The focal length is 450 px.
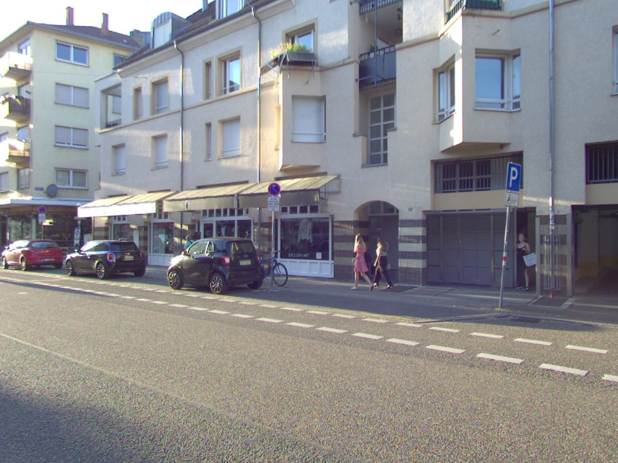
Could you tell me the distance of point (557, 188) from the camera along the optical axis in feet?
37.5

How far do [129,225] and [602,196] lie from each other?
2445cm

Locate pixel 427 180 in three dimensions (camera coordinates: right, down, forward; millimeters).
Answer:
(3620, -1519, 13615)

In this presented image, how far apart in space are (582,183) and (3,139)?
40679 mm

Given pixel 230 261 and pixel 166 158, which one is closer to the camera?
pixel 230 261

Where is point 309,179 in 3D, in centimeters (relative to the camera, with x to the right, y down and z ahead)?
(3, -186, 1640)

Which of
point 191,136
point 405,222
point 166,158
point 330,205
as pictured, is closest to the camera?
point 405,222

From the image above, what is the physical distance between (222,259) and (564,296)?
8917 millimetres

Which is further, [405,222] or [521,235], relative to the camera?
[405,222]

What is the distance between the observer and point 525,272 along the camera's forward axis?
12691 mm

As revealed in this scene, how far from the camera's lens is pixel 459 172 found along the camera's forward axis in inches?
568

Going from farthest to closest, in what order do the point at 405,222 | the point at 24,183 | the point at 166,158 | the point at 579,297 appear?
the point at 24,183 → the point at 166,158 → the point at 405,222 → the point at 579,297

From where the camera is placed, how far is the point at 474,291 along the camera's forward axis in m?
12.6

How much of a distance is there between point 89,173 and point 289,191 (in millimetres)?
25143

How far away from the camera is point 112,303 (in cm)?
1018

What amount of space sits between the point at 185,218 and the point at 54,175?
58.6 ft

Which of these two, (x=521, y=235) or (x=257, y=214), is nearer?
(x=521, y=235)

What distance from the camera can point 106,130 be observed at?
25743mm

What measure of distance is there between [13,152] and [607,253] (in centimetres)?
3636

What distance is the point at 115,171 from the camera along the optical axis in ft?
83.6

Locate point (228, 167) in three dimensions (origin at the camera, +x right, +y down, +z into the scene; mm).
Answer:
(-3449, -2662, 19145)

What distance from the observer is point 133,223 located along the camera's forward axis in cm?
2377

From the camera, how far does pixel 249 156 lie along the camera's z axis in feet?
60.2
